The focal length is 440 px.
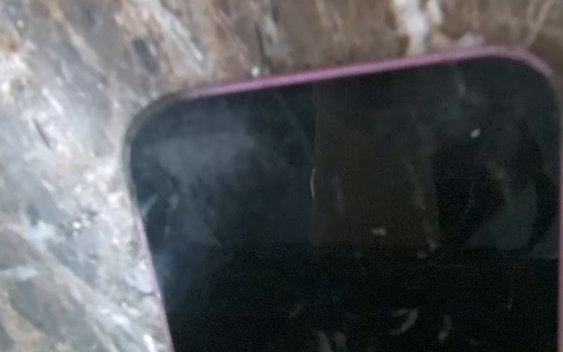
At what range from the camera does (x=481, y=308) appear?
3.03 inches

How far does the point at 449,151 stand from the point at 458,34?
0.057 feet

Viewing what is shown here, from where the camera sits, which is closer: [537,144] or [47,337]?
[537,144]

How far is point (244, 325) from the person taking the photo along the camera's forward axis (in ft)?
0.29

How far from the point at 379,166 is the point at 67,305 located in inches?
2.68

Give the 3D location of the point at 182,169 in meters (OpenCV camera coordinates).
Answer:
(-0.017, -0.001, 0.084)

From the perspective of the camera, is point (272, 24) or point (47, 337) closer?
point (272, 24)

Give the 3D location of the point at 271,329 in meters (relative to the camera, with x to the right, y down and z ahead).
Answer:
(-0.001, 0.029, 0.087)

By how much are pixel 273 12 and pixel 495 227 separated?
5.1cm

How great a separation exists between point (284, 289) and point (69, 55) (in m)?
0.05

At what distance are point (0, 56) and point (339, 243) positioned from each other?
65 mm

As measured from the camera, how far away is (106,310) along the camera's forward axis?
9.4 centimetres

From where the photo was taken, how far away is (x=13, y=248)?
3.72 inches

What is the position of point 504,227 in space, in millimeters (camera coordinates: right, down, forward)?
(40, 9, 73)

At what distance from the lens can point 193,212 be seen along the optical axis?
85mm

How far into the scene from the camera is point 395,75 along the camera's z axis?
2.86 inches

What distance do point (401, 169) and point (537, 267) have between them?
3.1 cm

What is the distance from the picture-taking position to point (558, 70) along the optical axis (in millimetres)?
67

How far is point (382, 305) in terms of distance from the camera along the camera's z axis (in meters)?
0.08

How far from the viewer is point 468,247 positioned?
7.5 cm

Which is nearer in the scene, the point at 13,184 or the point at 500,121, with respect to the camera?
the point at 500,121
